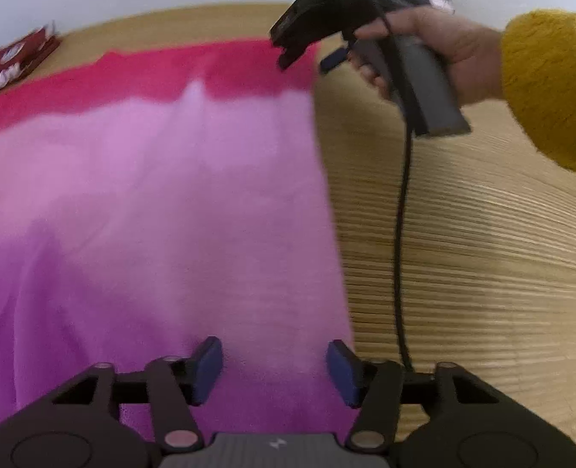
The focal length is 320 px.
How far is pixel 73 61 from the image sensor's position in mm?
382

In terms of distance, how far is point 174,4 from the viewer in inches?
20.55

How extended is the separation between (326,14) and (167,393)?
0.27 m

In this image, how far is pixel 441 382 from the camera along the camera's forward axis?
0.07m

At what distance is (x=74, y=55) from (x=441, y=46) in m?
0.57

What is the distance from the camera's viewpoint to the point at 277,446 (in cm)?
5.1

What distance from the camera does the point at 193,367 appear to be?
0.09m

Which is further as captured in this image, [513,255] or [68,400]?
[513,255]

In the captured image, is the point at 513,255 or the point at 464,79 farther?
the point at 513,255

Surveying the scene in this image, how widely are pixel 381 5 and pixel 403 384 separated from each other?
8.99 inches

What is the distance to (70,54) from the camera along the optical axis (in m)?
0.40

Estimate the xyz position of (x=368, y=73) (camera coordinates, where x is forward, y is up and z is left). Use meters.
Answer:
(0.218, 0.126, -0.063)

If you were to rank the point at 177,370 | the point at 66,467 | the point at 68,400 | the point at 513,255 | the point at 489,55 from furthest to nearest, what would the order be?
1. the point at 513,255
2. the point at 489,55
3. the point at 177,370
4. the point at 68,400
5. the point at 66,467

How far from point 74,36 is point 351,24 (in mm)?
626

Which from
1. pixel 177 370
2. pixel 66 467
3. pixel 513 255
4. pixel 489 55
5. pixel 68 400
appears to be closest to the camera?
pixel 66 467

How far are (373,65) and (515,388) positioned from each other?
0.26 metres

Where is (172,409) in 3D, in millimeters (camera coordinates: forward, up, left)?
(62, -41, 27)

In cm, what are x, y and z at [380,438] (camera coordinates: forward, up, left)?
(5.2, -4.1, -1.9)

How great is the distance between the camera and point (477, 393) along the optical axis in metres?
0.07

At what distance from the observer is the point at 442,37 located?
0.502 feet

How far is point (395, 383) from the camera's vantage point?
0.08 m

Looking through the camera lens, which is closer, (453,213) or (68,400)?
(68,400)

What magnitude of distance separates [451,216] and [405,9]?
0.17 m
